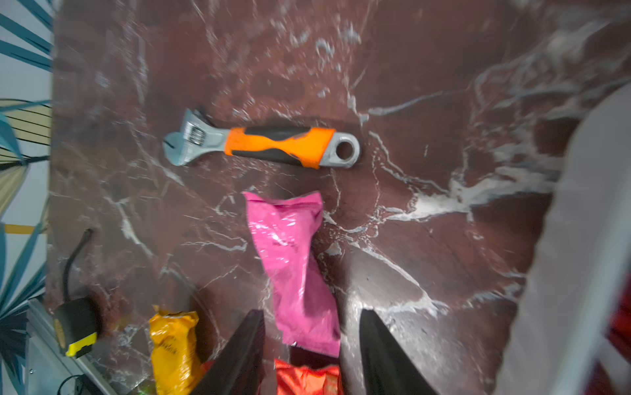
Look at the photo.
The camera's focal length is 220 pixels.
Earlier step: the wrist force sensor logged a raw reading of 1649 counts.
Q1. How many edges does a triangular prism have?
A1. Nine edges

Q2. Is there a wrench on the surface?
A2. Yes, an adjustable wrench is lying on it.

Q3. What's the camera depth reading for the surface at (355, 168)?
A3. around 0.167 metres

Q4. farther from camera: the magenta bag at (294, 259) than the surface at (236, 27)?
A4. no

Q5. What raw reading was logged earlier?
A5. The force sensor logged 1649 counts.

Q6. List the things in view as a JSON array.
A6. ["adjustable wrench", "pink packet", "yellow packet", "red packet", "black and yellow object with a dark strap or cord", "white container edge", "dark gripper fingers", "brown marbled surface", "leaf-patterned fabric"]

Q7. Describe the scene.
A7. A gripper reaches over a brown marbled surface with pale veins, where an adjustable wrench lies near a shiny pink packet. Yellow and red packets and a black and yellow object sit toward the bottom, and a white container edge fills the right side. Fabric with a leaf pattern shows at the left.

